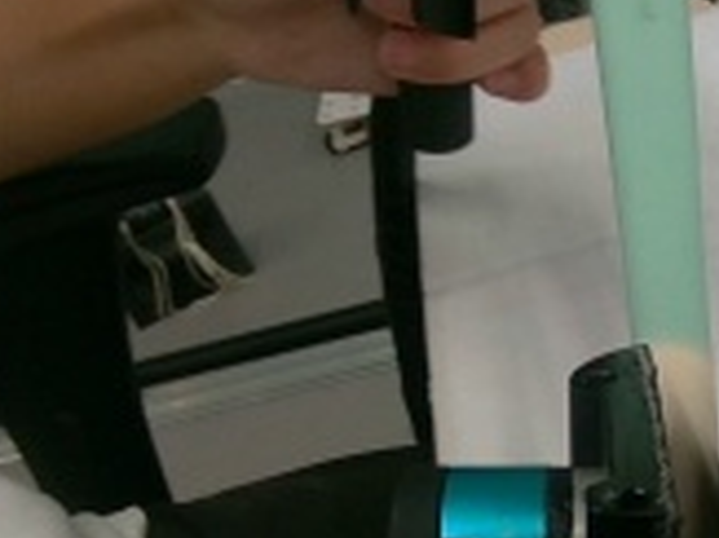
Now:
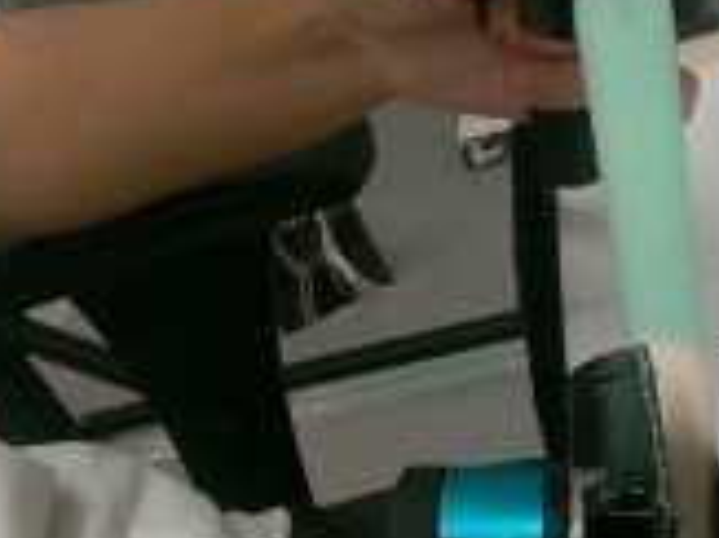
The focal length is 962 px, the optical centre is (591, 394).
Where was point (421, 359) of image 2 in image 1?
[286, 351]
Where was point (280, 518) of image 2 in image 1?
[134, 518]
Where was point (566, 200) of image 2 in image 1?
[427, 179]
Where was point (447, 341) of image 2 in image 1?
[313, 332]
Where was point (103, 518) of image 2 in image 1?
out of view
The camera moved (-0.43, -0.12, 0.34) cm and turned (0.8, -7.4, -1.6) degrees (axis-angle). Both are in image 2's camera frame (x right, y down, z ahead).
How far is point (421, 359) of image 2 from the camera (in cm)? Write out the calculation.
In image 1: (286, 351)
Lens distortion: small
Without the rotation = (286, 351) rotated by (-0.8, 7.4, 1.6) degrees = (419, 359)
Parallax in x = 419 - 421 = -2 px, too small to triangulate
Depth ≈ 148.4 cm
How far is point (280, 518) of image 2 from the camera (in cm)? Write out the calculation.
In image 1: (134, 518)
Lens distortion: small
Without the rotation = (134, 518) rotated by (-0.8, 7.4, 1.6) degrees = (274, 515)
Parallax in x = 274 - 280 = -6 px, too small to triangulate
Depth ≈ 40.4 cm
